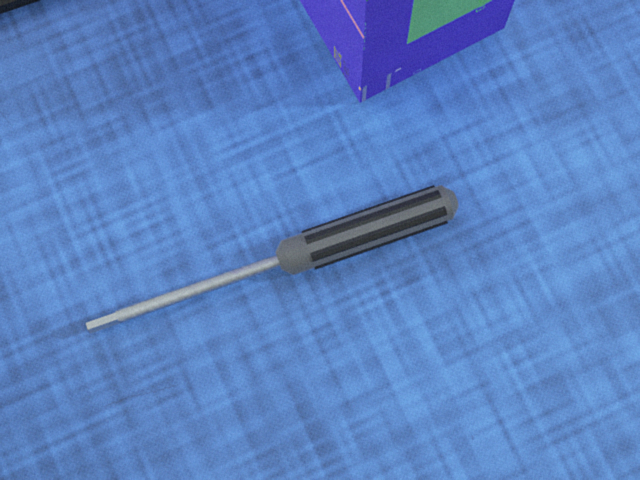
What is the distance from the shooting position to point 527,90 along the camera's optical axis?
0.331m

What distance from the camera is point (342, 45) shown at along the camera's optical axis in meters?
0.311

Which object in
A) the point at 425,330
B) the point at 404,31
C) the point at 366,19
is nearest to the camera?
the point at 366,19

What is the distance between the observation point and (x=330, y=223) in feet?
1.025

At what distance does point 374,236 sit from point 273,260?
0.032 m

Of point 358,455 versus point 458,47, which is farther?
point 458,47

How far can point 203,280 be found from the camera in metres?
0.310

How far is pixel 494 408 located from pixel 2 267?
0.535ft

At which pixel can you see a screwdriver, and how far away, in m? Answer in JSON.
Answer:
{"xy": [316, 247], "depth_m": 0.308}

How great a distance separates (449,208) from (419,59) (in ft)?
0.165

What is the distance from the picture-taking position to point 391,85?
33.0cm

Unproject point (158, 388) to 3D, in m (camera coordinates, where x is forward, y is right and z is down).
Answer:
(0.311, -0.051, 0.047)

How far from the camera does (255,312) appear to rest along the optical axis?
31.5cm

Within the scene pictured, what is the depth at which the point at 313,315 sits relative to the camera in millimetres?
315

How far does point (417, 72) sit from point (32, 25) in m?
0.133

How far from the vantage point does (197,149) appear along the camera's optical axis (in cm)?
32.8

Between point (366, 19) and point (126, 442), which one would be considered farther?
point (126, 442)

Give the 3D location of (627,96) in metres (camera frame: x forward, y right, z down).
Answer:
(0.330, 0.102, -0.048)
